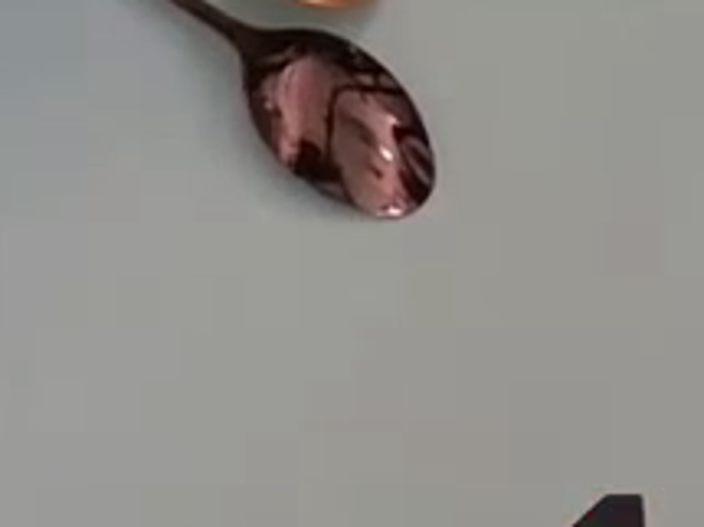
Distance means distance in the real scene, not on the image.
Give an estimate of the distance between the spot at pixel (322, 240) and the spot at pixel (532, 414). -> 6.9 cm
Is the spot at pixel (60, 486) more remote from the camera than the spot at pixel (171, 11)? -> no
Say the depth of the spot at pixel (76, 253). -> 27.3 cm
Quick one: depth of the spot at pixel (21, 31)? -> 29.0 cm
